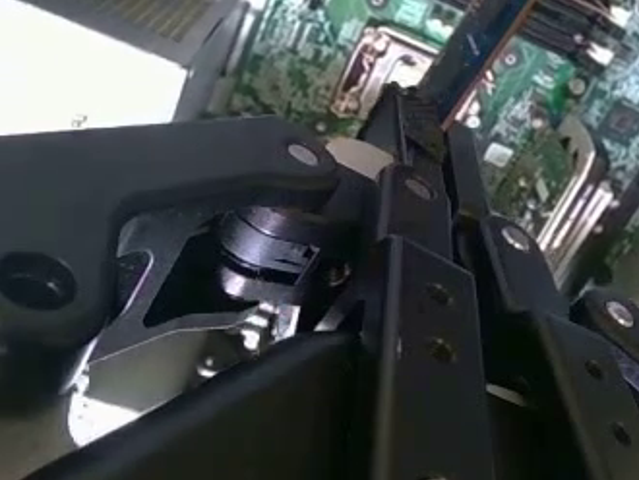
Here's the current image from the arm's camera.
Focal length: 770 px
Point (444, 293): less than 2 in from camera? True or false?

False

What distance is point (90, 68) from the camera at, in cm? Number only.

25.2

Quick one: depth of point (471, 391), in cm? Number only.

8.0

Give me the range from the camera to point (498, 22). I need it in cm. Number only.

15.4

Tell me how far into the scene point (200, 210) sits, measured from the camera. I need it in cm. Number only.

9.8

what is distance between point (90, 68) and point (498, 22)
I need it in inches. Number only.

5.8

